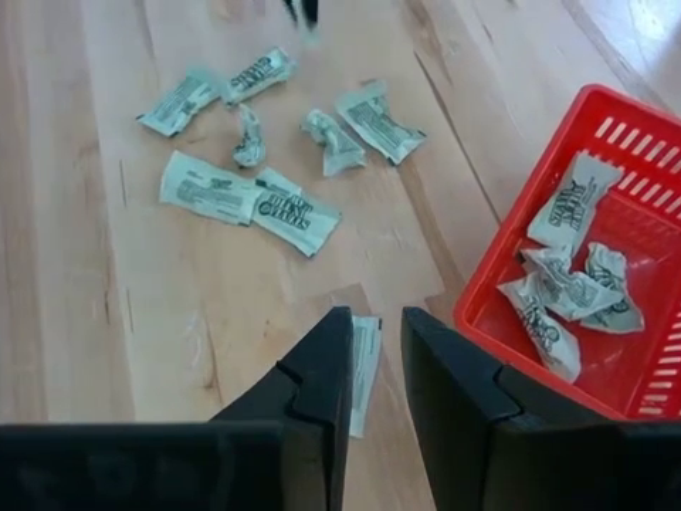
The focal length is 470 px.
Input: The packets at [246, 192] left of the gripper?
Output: yes
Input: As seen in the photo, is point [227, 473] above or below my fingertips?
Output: below
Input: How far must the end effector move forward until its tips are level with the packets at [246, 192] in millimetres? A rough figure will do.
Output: around 178 millimetres
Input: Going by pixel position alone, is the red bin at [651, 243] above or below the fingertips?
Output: above
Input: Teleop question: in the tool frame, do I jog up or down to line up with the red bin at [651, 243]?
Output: down
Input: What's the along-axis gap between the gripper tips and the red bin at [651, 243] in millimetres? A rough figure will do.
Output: around 150 millimetres
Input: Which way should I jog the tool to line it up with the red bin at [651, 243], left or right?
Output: right
